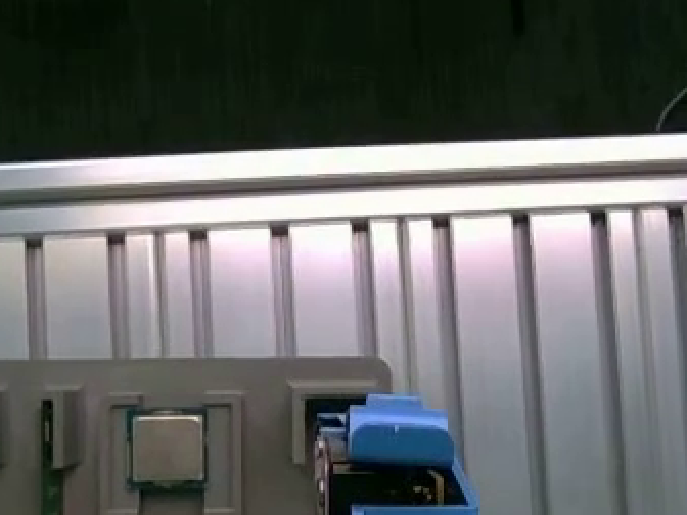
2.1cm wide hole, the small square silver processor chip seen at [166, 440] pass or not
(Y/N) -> N
